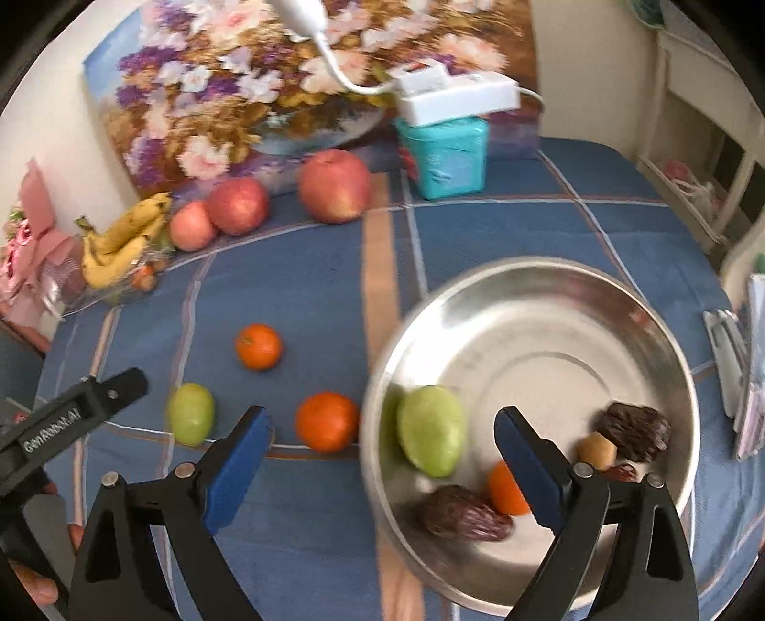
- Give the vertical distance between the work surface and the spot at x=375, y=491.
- around 0.031 m
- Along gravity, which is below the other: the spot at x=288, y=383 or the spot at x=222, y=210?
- the spot at x=288, y=383
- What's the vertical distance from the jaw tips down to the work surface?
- around 0.061 m
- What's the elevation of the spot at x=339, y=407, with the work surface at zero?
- around 0.027 m
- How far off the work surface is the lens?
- around 0.190 m
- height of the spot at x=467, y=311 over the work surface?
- around 0.015 m
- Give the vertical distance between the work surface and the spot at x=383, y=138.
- around 0.039 m
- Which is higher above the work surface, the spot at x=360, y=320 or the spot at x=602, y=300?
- the spot at x=602, y=300
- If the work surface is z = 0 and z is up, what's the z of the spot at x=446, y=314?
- around 0.022 m
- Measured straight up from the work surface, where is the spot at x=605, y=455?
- around 0.023 m
